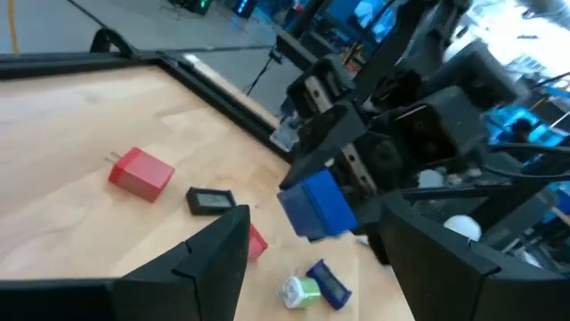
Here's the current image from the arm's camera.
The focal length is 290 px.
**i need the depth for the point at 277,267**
It's roughly 37.6 centimetres from the lens.

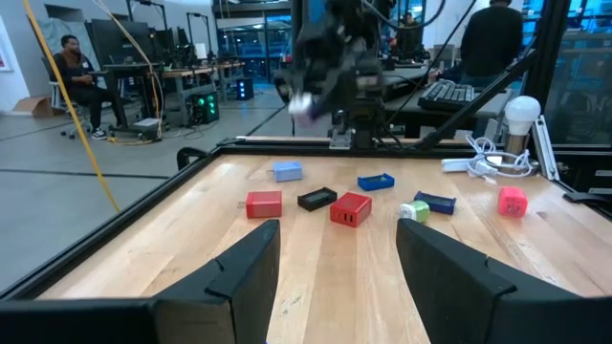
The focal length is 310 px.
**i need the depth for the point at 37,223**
It's roughly 218.0 centimetres from the lens.

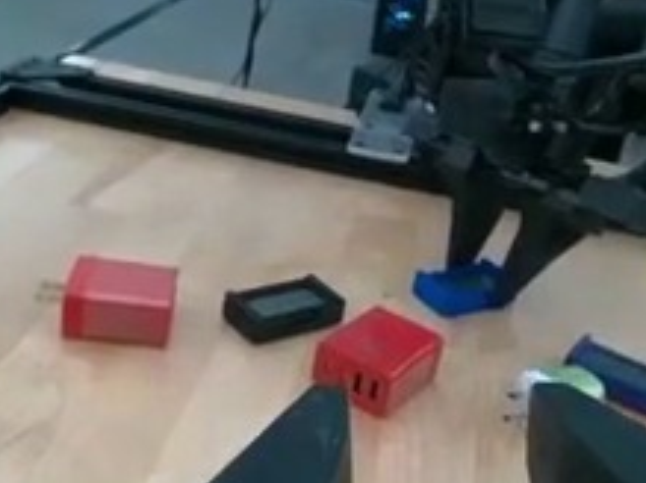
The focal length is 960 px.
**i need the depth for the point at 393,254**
It's roughly 65.6 centimetres from the lens.

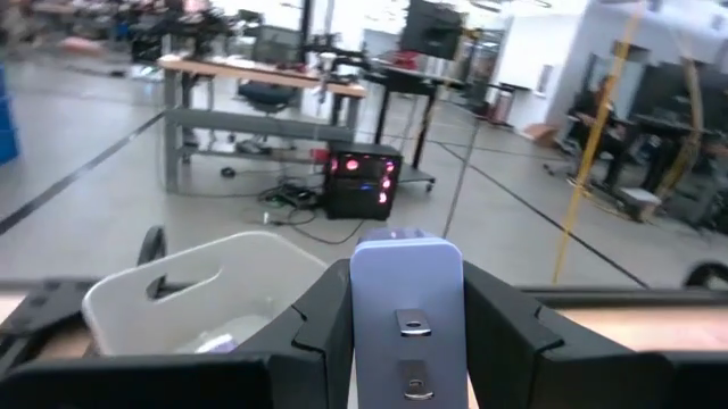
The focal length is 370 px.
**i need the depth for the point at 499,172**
It's roughly 448.3 centimetres from the lens.

